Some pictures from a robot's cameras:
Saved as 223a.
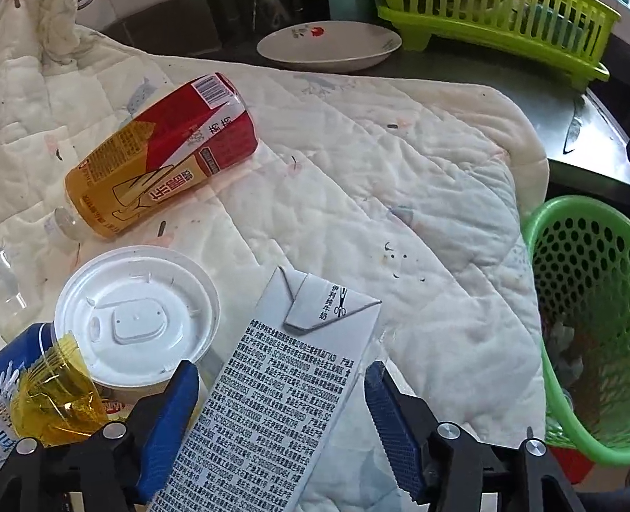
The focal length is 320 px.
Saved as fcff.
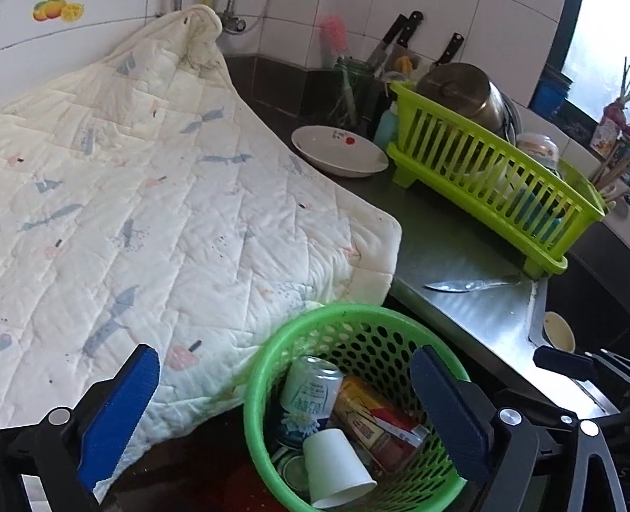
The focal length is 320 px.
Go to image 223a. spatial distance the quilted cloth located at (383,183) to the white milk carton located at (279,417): 18 centimeters
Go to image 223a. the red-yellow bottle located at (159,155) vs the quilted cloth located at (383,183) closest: the red-yellow bottle
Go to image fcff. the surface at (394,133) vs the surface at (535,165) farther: the surface at (394,133)
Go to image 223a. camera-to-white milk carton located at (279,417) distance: 9 centimeters
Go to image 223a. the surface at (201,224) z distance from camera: 21 centimeters
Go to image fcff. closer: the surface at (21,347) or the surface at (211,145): the surface at (21,347)
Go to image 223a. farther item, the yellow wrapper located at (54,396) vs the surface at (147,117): the surface at (147,117)
